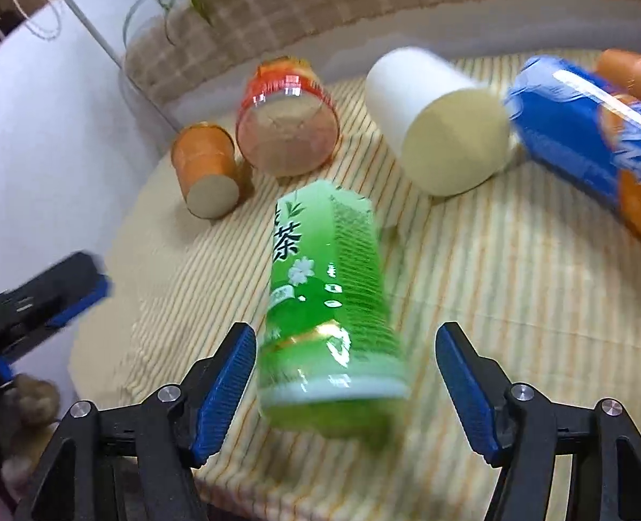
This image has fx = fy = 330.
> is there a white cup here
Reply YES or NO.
YES.
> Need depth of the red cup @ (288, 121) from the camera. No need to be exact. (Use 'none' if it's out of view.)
The depth is 238mm.
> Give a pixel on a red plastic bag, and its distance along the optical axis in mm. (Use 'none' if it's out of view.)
none
